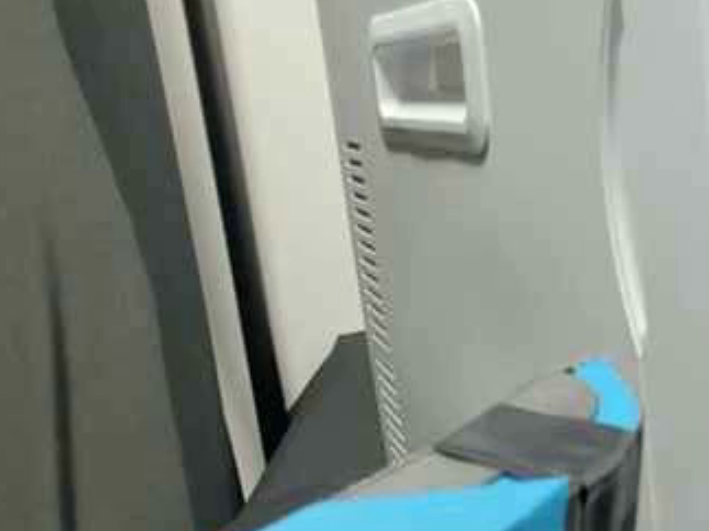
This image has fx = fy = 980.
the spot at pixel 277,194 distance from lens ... 867 millimeters
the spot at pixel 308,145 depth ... 859 millimeters
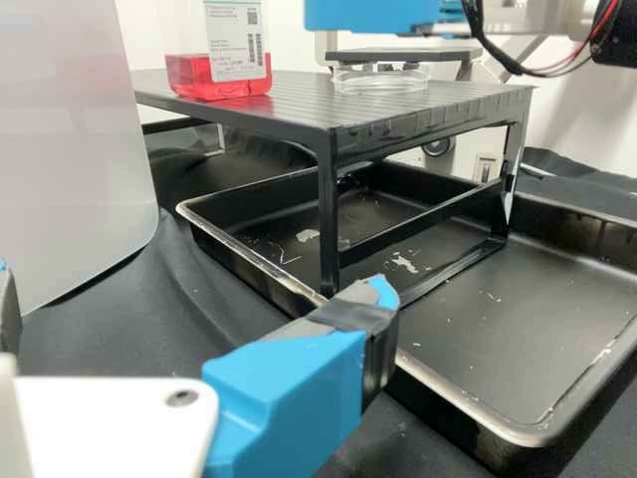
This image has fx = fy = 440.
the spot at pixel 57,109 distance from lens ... 338 millimeters
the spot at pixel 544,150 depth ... 664 millimeters
